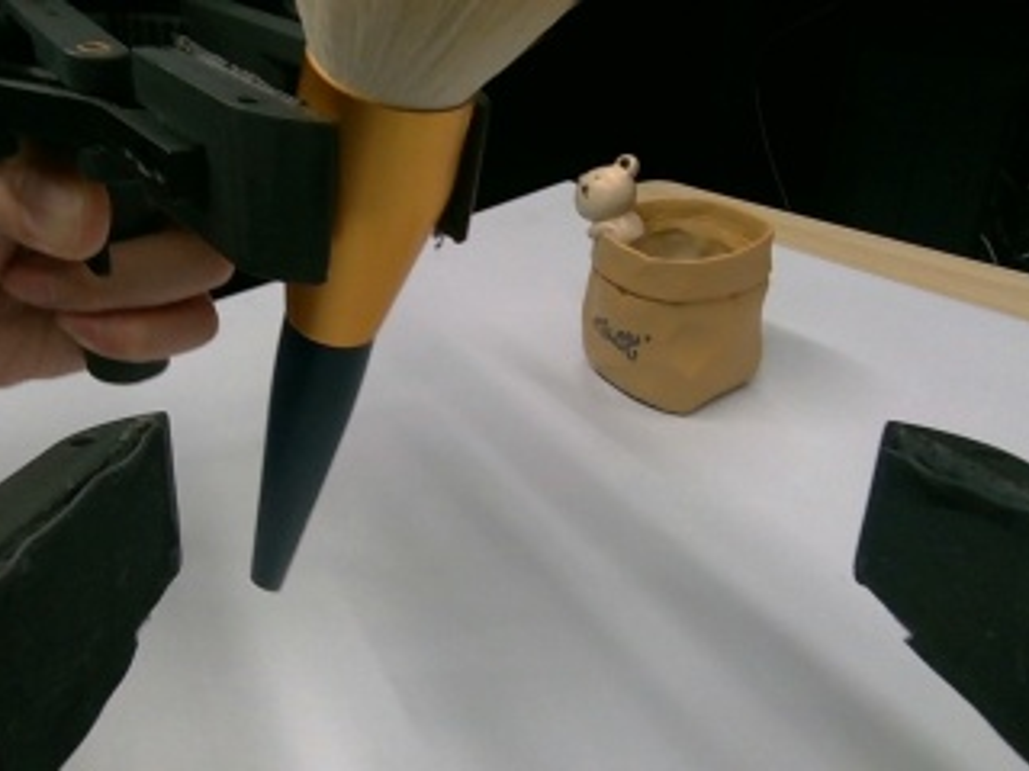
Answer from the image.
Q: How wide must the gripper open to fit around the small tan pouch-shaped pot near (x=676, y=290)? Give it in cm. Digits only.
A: 7.5
